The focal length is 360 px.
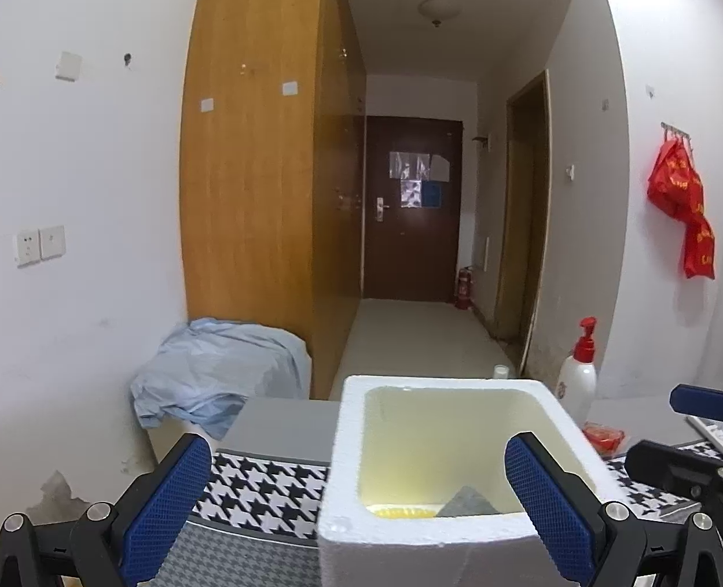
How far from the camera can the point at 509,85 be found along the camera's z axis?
7.867 ft

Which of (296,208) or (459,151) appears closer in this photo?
(296,208)

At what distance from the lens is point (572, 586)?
0.479 ft

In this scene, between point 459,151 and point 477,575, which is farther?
point 459,151

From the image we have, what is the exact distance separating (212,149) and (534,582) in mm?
1566

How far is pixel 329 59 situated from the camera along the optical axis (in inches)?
55.79

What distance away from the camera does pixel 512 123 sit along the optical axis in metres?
2.425

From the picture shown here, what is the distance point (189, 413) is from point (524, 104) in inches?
110.84

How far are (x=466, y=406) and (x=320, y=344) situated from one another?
1378 mm

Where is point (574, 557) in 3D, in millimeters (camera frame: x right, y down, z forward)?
(51, 60, 55)

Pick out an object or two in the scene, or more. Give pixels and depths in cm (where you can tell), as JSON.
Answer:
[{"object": "white foam box", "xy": [435, 508]}, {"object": "yellow sponge", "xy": [401, 510], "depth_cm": 29.7}]

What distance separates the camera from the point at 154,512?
0.065m

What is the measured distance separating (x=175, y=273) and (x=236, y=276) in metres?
0.274

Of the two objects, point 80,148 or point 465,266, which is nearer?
point 80,148

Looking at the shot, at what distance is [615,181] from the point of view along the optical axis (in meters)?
1.200

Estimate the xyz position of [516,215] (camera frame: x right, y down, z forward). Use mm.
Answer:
(1226, -643, 2607)

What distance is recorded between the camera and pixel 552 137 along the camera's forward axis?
1.777 meters

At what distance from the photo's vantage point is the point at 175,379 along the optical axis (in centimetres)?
104.7
